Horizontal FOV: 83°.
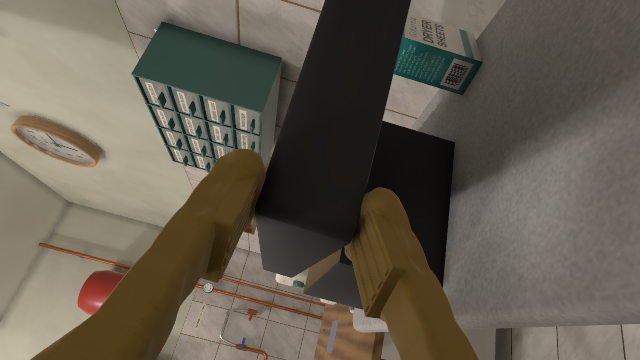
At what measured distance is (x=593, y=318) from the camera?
0.701 feet

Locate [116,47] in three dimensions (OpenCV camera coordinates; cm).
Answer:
(-47.1, -30.7, 84.0)

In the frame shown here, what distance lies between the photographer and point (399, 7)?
15.8 cm

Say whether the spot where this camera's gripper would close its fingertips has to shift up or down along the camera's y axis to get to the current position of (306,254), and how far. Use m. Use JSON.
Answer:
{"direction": "down", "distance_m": 0.030}

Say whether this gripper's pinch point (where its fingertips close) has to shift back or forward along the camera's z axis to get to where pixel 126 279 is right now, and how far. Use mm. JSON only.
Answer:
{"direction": "back", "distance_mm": 64}

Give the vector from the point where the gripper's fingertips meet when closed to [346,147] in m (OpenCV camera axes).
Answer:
(0.015, -0.021, 0.000)

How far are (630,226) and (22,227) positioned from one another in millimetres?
2664

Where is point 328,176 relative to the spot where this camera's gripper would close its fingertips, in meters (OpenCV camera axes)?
(0.008, -0.010, -0.005)

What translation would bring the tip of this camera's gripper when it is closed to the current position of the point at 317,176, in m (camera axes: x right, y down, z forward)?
(0.004, -0.010, -0.005)

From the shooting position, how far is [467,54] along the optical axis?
1.497ft

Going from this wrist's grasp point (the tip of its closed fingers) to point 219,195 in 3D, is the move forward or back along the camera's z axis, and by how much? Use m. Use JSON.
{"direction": "back", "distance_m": 0.031}

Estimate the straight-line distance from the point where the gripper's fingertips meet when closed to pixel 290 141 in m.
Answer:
0.024

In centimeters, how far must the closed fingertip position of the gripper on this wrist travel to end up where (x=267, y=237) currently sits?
4.3

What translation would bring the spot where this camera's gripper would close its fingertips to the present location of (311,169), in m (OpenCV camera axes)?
(0.002, -0.013, -0.005)

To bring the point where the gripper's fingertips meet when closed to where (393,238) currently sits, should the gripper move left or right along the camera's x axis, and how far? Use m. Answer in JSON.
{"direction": "right", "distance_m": 0.028}

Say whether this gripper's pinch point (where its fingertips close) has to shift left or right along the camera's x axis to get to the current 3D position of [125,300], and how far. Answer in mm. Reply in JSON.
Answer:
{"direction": "left", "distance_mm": 31}

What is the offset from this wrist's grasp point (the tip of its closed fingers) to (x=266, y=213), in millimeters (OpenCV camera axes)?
(-14, 2, -9)

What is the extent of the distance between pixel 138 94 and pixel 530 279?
1.036 m

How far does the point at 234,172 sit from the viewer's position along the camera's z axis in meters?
0.115

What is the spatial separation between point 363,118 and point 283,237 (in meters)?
0.061
